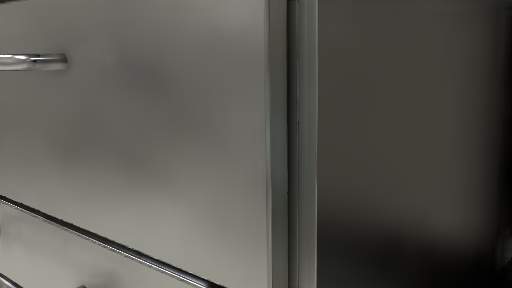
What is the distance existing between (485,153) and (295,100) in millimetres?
341

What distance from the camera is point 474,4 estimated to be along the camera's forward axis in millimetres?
424

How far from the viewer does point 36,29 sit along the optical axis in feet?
1.24

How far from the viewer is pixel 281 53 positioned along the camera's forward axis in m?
0.24

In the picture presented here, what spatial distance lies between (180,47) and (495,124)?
1.311 feet

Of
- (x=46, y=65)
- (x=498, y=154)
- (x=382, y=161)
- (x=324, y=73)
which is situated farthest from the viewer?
(x=498, y=154)

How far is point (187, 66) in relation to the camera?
0.893 feet

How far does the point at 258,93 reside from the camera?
0.793 feet

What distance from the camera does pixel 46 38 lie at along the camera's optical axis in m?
0.37

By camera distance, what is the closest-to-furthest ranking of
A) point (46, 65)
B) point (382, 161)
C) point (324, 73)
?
1. point (324, 73)
2. point (382, 161)
3. point (46, 65)

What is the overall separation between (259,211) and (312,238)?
1.30 inches

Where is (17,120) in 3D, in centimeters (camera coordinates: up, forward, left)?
(2.1, 42.5, 21.2)

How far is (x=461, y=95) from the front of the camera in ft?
1.39

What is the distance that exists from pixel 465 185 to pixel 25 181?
41.4 centimetres

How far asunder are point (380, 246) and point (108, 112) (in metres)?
0.21

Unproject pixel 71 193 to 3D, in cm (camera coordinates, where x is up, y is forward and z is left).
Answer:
(-4.0, 38.3, 14.8)

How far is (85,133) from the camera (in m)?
0.35

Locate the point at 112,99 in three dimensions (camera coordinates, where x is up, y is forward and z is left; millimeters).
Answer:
(30, 325, 98)

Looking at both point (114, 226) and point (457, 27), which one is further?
point (457, 27)

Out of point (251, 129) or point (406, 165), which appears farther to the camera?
point (406, 165)

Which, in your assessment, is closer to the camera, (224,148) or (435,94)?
(224,148)

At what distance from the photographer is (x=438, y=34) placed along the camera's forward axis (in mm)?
364

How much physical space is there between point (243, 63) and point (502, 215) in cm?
49.7
